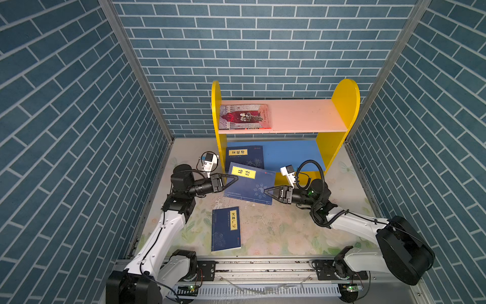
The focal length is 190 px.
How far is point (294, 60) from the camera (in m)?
0.898
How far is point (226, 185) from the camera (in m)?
0.676
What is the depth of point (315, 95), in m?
1.049
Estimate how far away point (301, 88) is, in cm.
101.0
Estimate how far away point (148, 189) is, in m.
1.028
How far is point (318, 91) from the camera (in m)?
1.041
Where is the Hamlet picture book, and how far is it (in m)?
(238, 116), 0.738 m
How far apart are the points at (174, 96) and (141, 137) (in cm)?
29.0
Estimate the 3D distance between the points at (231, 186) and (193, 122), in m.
0.656
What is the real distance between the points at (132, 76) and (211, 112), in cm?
55.8
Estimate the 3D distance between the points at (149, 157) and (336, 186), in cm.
104.4
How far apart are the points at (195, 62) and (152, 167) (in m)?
0.627
